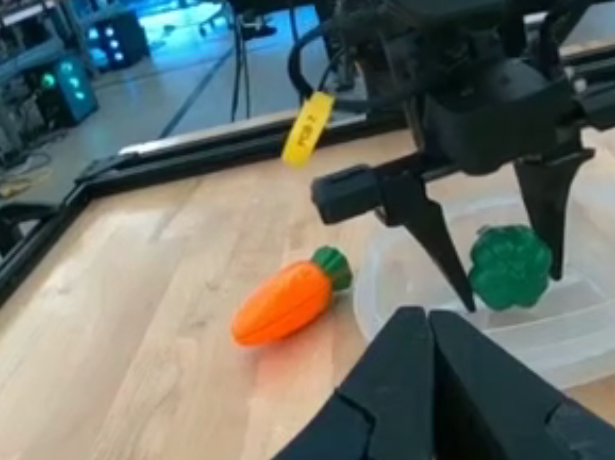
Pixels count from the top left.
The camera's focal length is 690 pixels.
Q: If the dark green toy pepper seen at [509, 254] and the toy carrot were swept leftward together in the camera's view, which of the dark green toy pepper seen at [509, 254] or the toy carrot would be at the back, liable to be bumped from behind?
A: the dark green toy pepper
Q: Sliding the toy carrot straight sideways in the image until it meets the dark green toy pepper seen at [509, 254], which direction would it travel: right or left?
A: right
